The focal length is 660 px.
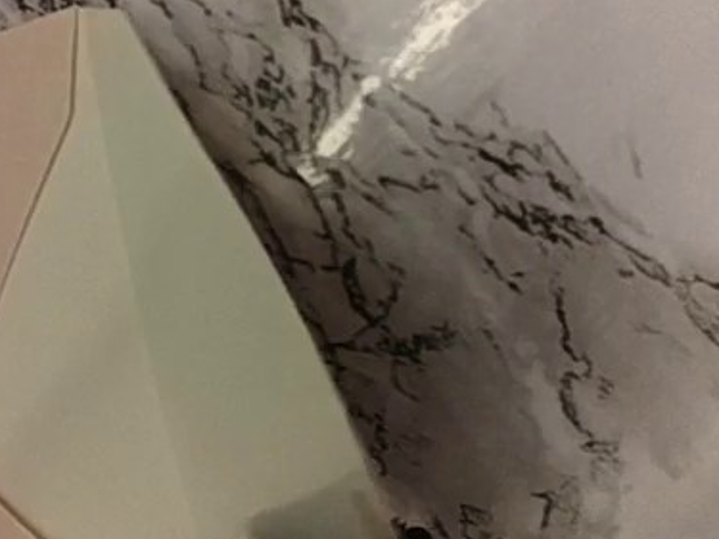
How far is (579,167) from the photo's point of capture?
0.10 m

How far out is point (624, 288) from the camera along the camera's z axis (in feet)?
0.35

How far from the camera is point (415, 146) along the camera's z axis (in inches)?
4.10

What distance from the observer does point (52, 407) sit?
0.381 ft

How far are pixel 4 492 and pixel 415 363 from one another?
0.09 metres

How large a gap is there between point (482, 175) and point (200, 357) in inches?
2.19

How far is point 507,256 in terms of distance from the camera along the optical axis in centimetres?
10.6

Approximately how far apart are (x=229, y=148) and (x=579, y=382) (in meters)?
0.07

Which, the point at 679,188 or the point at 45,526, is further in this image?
the point at 45,526

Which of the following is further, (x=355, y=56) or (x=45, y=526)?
(x=45, y=526)

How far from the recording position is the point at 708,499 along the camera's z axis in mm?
111

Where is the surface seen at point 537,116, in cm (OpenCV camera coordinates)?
(2.9, -2.4, 10.2)

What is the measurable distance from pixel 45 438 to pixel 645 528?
118mm

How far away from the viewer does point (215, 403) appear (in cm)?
11.1

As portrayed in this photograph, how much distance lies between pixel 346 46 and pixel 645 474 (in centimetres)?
9.2

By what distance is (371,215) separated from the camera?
4.21 inches

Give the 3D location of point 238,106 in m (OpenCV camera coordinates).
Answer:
(-0.020, -0.027, 0.105)

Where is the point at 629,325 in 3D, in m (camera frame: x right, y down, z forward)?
(0.046, 0.010, 0.107)

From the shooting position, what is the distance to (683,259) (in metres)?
0.10

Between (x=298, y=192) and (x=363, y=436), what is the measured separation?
44mm
